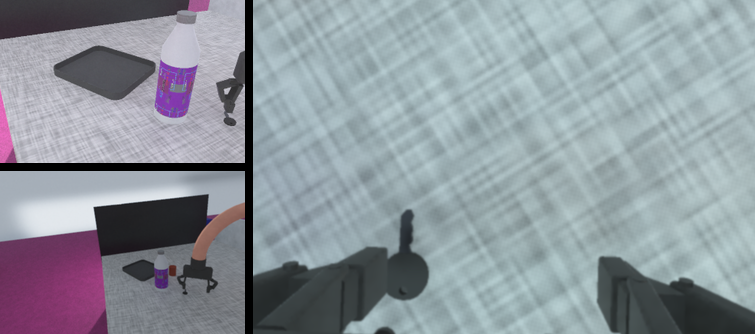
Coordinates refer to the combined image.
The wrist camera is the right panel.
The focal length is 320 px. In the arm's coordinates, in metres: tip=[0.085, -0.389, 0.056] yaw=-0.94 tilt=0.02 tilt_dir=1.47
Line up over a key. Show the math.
Key: pixel (407, 264)
Spot straight below the gripper: (496, 258)
Offset right in the image ≈ -0.042 m
Offset up in the image ≈ -0.003 m
Image right, in the arm's axes = (cos(yaw), sin(yaw)) = (cos(-0.94), sin(-0.94)) = (0.590, -0.808)
Image up, in the arm's axes = (-sin(yaw), cos(yaw)) = (0.808, 0.590)
Move = offset right × image right + offset up × image up = -0.042 × (0.590, -0.808) + (-0.003) × (0.808, 0.590) = (-0.027, 0.032) m
New position = tip + move = (0.085, -0.389) + (-0.027, 0.032) = (0.058, -0.357) m
Length of the move = √((-0.027)² + 0.032²) = 0.042 m
Already lined up (within 0.02 m)? 0.042 ≥ 0.02, so no
